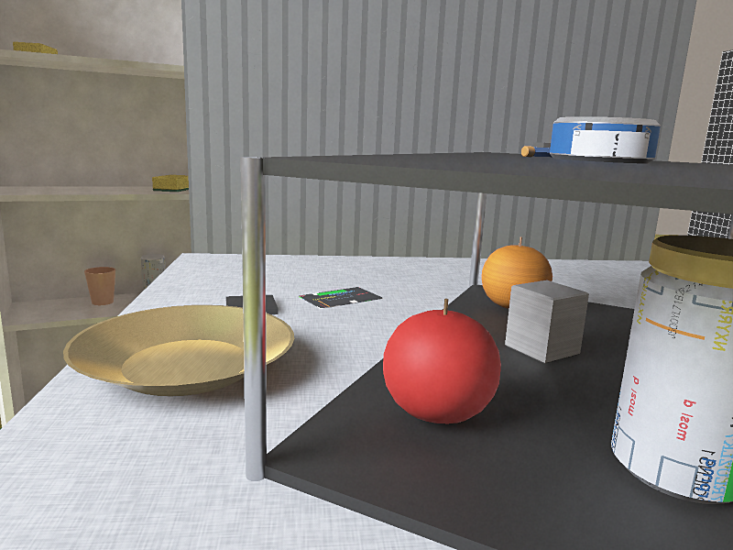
- the spot at x=547, y=532 distance from viewpoint: 10 inches
- the block at x=546, y=320 depth estimate: 17 inches
- shallower of the card at x=339, y=297 and the can at x=605, y=139: The can
- the plate at x=171, y=349 vs the spot at x=106, y=78 farther: The spot at x=106, y=78
- the spot at x=217, y=175 depth: 36 inches
- true distance the block at x=546, y=320 to the card at x=339, y=297: 10 inches
- the spot at x=408, y=308 depth: 24 inches
